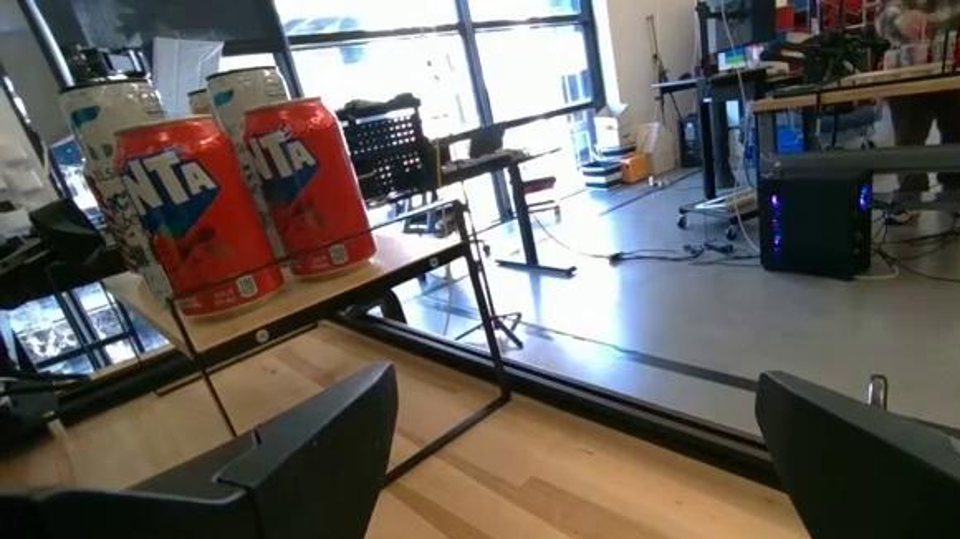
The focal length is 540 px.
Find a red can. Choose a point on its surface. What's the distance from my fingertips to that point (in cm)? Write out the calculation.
Where the fingertips would meet: pixel (589, 390), depth ≈ 10.9 cm
Red can: pixel (177, 164), depth ≈ 31.1 cm
Ahead = object depth - fingertip depth = 31.1 - 10.9 = 20.2 cm
Right of the fingertips ≈ -22.2 cm
Down from the fingertips ≈ -9.8 cm
Straight-line distance = √(ahead² + right² + down²) = √(20.2² + (-22.2)² + (-9.8)²) = 31.6 cm
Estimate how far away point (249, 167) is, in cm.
37.6
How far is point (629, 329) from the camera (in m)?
2.626
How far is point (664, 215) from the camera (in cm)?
444.3
